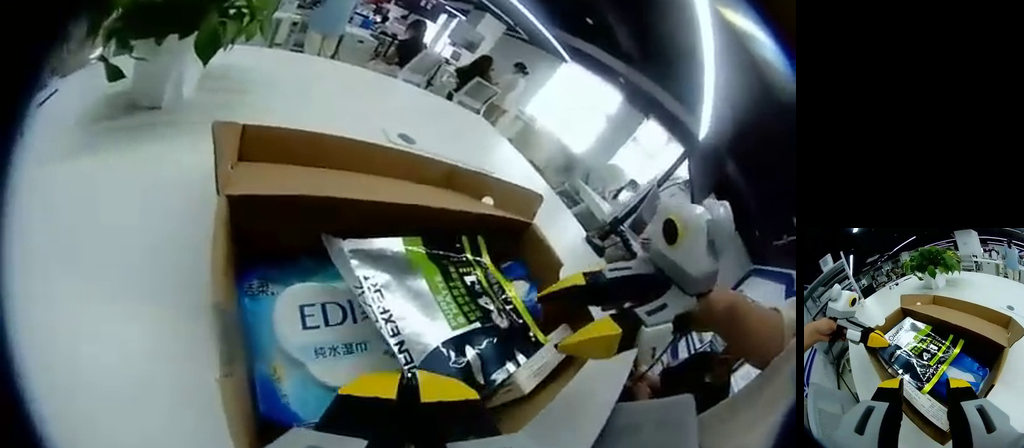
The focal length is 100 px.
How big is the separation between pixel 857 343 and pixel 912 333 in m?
0.126

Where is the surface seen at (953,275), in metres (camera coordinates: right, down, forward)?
(0.342, -0.560, 0.673)

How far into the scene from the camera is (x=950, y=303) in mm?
307

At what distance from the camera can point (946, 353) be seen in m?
0.155

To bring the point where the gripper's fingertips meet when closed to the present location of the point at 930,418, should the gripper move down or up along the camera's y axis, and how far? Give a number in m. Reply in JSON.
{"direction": "down", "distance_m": 0.053}

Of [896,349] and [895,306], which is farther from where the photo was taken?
[895,306]

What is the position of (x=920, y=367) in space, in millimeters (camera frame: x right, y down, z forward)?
(9, 48, 152)

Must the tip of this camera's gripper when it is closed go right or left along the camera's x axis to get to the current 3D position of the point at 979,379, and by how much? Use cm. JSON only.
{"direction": "right", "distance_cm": 7.4}

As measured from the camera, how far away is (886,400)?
6.2 centimetres

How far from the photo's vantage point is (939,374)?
136 mm

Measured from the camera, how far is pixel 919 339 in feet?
0.629

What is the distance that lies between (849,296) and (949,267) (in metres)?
0.511

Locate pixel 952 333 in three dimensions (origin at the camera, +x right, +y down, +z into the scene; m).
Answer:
(0.073, -0.009, 0.175)

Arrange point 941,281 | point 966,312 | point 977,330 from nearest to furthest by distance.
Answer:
point 977,330 < point 966,312 < point 941,281

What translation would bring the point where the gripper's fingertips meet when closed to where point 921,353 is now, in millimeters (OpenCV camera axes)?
(-12, -25, 42)

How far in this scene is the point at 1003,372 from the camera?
5.10 inches

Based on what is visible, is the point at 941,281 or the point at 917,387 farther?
the point at 941,281

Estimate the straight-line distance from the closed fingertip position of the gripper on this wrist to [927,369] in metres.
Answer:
0.020

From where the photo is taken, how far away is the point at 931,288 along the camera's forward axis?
22.35 inches

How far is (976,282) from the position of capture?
0.457 metres

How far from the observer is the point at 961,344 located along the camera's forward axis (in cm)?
15.6

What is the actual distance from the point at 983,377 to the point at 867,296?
8.699 ft

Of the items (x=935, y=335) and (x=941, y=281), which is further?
(x=941, y=281)

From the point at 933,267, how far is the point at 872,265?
665.8 cm

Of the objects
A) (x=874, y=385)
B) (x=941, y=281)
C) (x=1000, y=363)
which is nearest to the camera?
(x=1000, y=363)

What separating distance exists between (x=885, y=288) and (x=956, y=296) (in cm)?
112.6

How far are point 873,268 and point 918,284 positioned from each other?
247.32 inches
